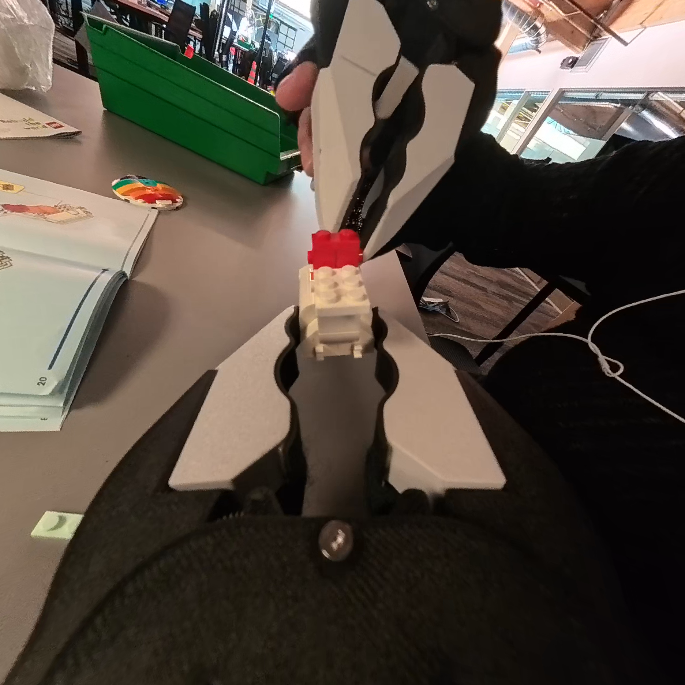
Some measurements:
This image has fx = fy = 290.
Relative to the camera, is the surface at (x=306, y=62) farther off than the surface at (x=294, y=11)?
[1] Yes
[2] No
2
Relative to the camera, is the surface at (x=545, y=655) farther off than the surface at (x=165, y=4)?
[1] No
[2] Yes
1
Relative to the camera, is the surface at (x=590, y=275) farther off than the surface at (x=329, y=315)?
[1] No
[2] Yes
2
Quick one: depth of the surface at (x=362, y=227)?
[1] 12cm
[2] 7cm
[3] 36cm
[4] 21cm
1
